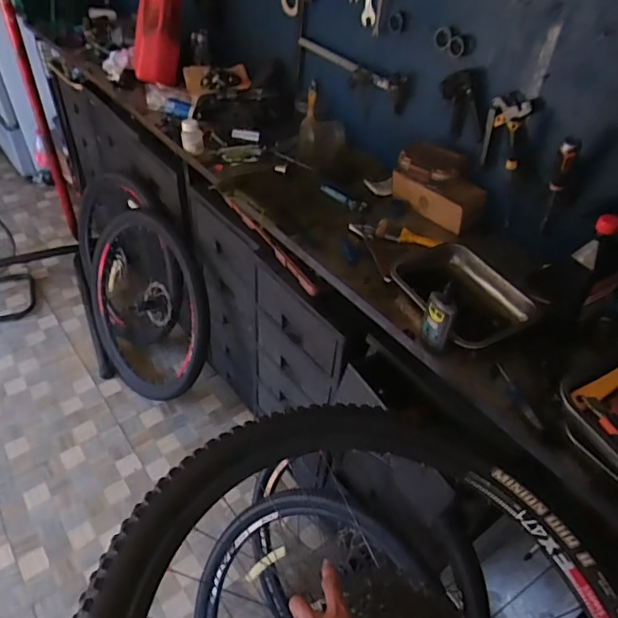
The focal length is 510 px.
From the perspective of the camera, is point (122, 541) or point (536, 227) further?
point (536, 227)

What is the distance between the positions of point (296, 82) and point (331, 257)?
702mm

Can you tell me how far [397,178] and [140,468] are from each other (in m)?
1.170

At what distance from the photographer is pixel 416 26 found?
1.093 metres

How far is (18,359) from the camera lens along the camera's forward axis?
189.7 cm

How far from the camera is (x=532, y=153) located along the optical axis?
1024 millimetres

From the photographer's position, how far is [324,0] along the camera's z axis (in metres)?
1.275

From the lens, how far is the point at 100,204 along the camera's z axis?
233.2 cm

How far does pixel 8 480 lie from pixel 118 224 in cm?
88.2

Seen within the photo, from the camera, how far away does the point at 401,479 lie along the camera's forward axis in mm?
910

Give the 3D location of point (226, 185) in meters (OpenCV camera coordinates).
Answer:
(-0.191, -0.286, 1.171)

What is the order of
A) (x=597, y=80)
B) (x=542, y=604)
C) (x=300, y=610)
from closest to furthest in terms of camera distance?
(x=300, y=610) → (x=597, y=80) → (x=542, y=604)

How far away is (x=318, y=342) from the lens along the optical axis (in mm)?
1138

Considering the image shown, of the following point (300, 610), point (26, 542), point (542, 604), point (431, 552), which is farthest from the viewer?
point (26, 542)

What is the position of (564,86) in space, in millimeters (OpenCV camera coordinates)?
(467, -407, 925)

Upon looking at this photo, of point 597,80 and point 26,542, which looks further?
point 26,542

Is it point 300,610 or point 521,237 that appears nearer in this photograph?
point 300,610

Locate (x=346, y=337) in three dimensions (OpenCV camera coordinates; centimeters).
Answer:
(8.1, 6.1, 109.3)

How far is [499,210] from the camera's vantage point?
1.116 m

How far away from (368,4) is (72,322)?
1.619 m

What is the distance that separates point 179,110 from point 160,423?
1016 millimetres

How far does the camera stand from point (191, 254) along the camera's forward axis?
159.8 centimetres

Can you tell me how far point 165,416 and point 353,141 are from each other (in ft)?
3.644
